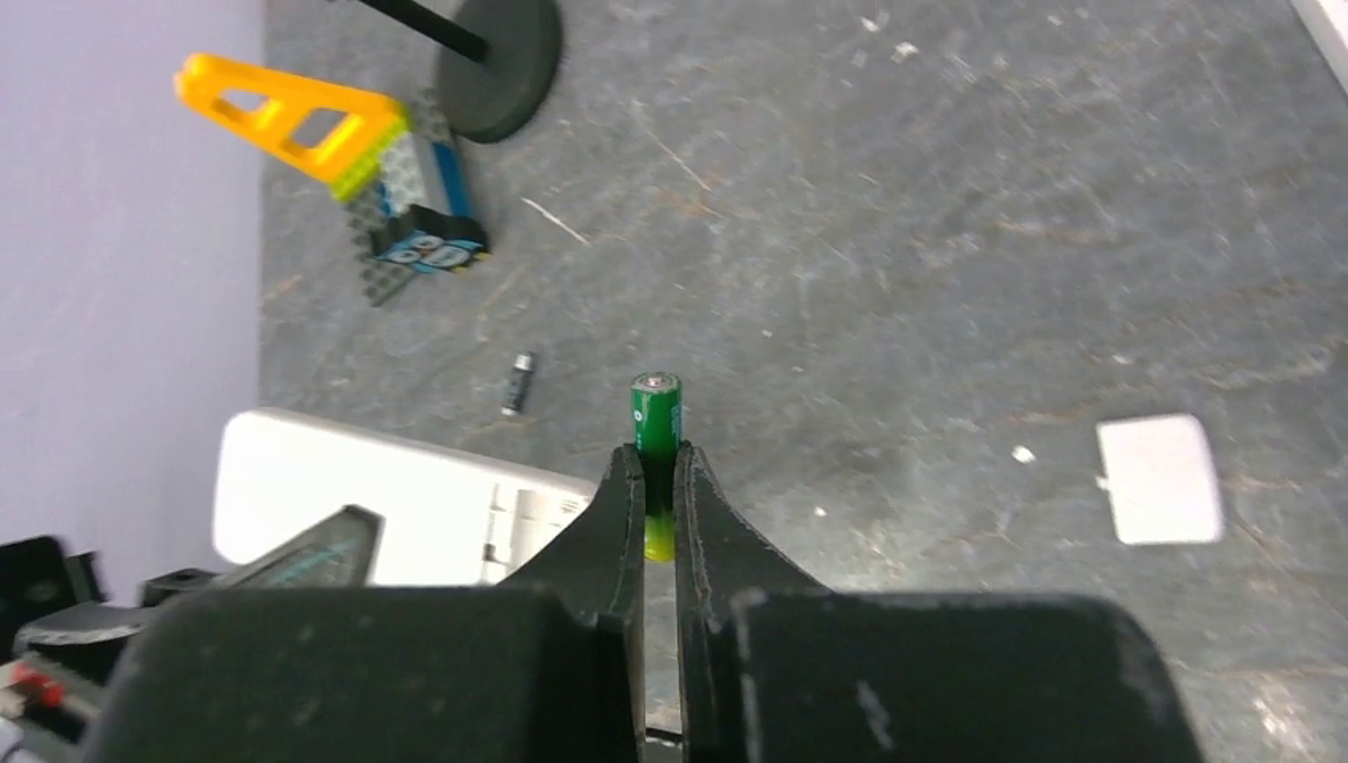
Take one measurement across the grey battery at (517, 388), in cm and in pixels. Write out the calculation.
Real size ≈ 4.3 cm
Endpoints: (509, 415), (528, 354)
Apparent size = √((528 - 509)² + (415 - 354)²) = 64 px
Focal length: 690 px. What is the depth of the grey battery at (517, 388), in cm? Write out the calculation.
Depth = focal length × real size / apparent size = 690 × 4.3 / 64 = 46.4 cm
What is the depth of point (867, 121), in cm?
34.6
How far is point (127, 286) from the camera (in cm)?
60.1
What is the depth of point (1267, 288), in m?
0.260
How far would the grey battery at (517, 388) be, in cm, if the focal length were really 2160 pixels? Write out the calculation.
Depth = focal length × real size / apparent size = 2160 × 4.3 / 64 = 145.1 cm
